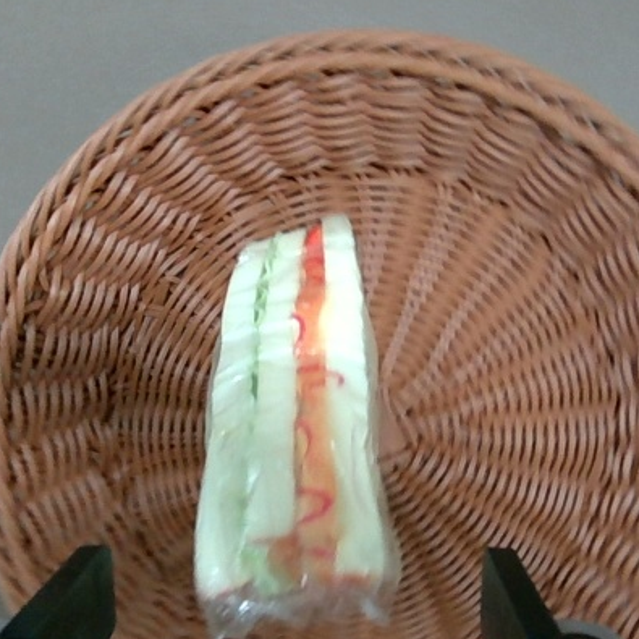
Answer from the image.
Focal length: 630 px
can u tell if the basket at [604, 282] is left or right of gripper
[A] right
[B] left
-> A
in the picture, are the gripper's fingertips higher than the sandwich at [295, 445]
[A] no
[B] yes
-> A
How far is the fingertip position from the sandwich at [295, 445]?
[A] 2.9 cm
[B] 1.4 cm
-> A
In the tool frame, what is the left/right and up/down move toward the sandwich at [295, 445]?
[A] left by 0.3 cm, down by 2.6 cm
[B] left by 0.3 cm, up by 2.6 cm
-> B
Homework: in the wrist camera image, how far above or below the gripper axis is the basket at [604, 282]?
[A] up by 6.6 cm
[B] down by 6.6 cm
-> A
